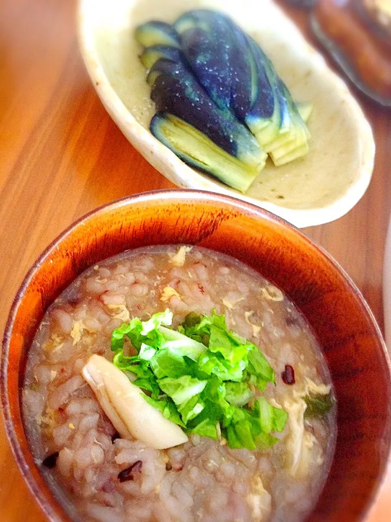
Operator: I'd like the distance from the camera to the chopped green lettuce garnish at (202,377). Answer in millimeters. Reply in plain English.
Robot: The range from the camera to the chopped green lettuce garnish at (202,377) is 202 millimeters.
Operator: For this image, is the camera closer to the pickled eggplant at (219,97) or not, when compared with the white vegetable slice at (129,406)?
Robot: no
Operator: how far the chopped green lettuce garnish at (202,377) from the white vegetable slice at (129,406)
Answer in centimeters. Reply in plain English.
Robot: The distance from the chopped green lettuce garnish at (202,377) to the white vegetable slice at (129,406) is 2.4 centimeters.
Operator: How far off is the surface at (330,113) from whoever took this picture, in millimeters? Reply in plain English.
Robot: The surface at (330,113) has a depth from the camera of 297 millimeters.
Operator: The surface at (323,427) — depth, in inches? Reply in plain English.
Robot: Relative to the camera, the surface at (323,427) sits at a depth of 8.5 inches.
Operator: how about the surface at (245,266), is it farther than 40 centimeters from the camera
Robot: no
